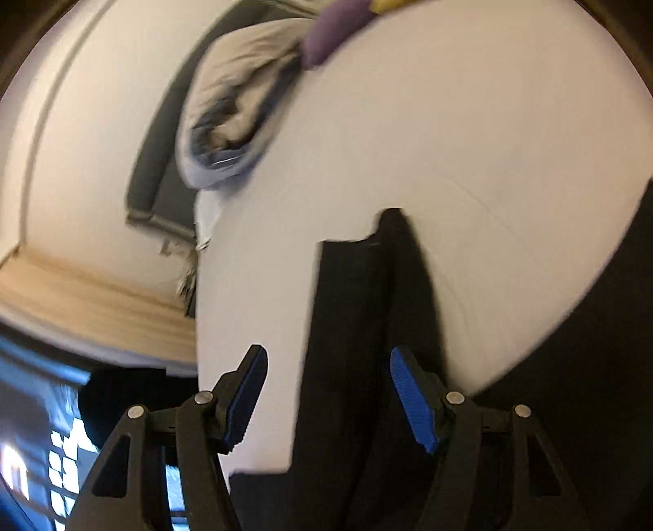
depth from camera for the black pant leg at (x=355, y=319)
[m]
It's roughly 0.188 m from the lens.

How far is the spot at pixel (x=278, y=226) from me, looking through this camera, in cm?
I'd estimate 39.7 cm.

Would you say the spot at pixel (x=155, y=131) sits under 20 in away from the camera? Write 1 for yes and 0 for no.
0

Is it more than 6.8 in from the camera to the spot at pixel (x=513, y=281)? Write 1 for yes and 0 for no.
0

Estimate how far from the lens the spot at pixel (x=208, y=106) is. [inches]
About 28.3 in.

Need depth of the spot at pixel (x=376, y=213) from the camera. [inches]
Approximately 8.6 in.

